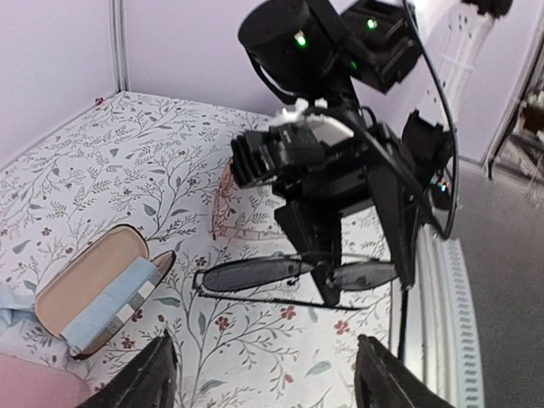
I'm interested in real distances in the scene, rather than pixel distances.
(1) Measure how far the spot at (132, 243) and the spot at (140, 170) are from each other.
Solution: Approx. 191 mm.
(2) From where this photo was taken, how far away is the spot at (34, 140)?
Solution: Approx. 541 mm.
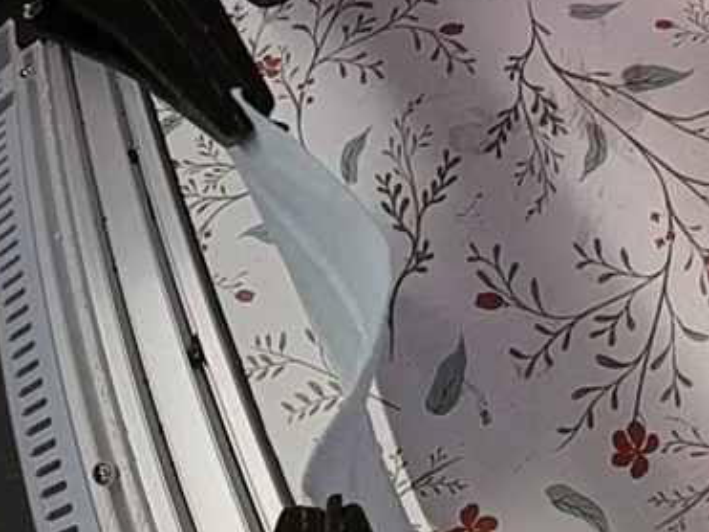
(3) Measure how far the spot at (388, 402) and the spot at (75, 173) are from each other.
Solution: Approx. 221 mm.
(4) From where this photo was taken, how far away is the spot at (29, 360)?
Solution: Approx. 304 mm.
